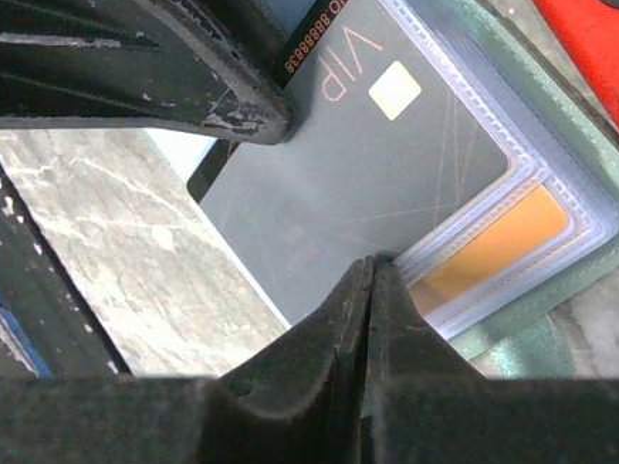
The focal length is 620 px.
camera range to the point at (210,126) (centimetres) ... 14.1
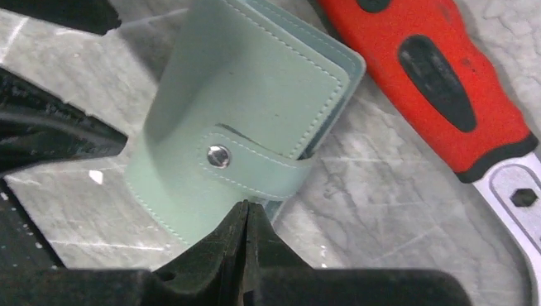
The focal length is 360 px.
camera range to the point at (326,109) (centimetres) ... 12.8
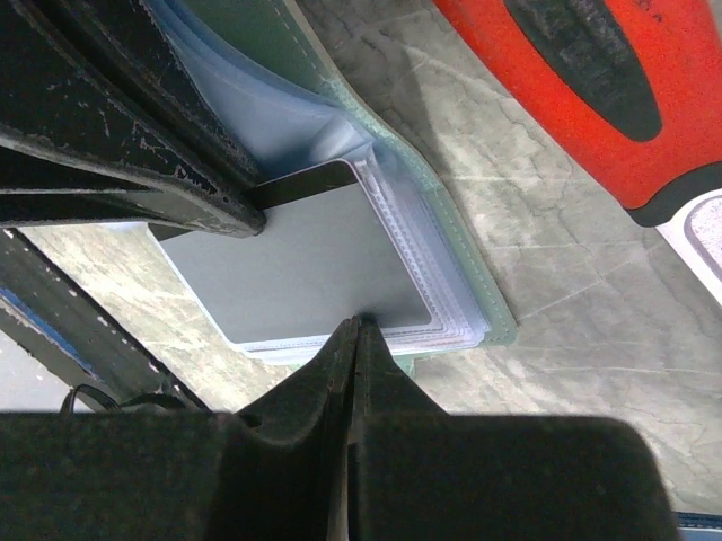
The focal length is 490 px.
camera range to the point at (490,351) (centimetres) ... 16.7
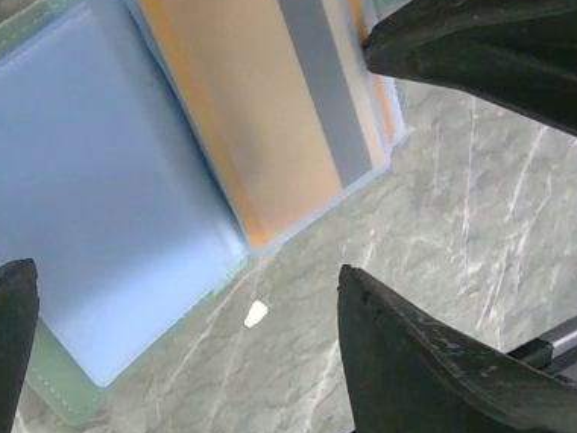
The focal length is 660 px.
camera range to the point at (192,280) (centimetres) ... 19.5
